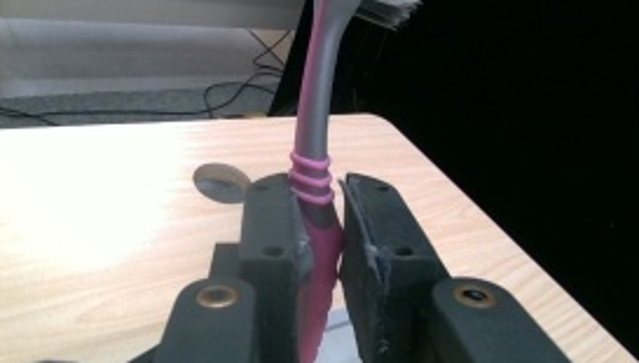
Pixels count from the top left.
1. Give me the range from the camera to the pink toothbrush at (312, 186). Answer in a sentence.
The distance between the camera and the pink toothbrush at (312, 186) comes out to 0.095 metres.
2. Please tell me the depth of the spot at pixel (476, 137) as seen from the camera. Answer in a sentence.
The spot at pixel (476, 137) has a depth from the camera of 1.230 metres.
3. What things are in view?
A toothbrush, a dark gripper, a wooden-looking table with a round hole, and some cables are in view.
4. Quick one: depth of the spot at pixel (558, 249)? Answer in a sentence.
The distance between the lens and the spot at pixel (558, 249) is 1.099 metres.
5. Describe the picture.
A pink and gray toothbrush stands upright between the jaws of a dark gripper, over a light wood-grain table with cables in the background.
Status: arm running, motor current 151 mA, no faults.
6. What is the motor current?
The motor current is 151 mA.
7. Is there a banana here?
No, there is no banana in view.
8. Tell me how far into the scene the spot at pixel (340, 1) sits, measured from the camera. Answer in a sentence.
The image puts the spot at pixel (340, 1) at a depth of 0.091 metres.
